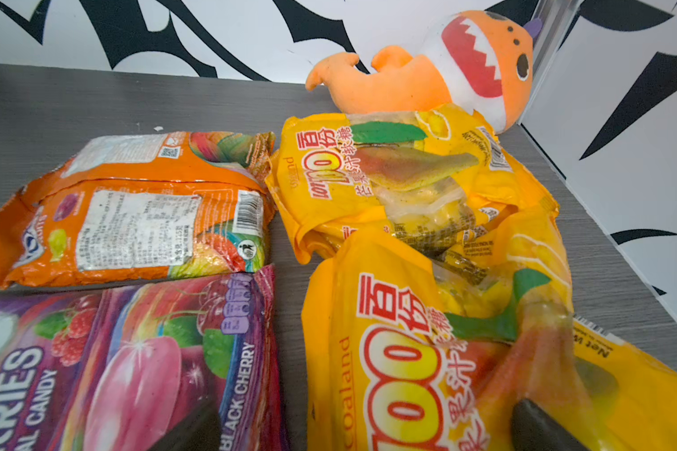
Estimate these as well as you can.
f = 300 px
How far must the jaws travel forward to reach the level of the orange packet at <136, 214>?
0.105 meters in the pointing direction.
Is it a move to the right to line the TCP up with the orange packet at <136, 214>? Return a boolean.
False
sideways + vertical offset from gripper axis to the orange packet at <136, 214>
It's 0.137 meters left and 0.021 meters up.
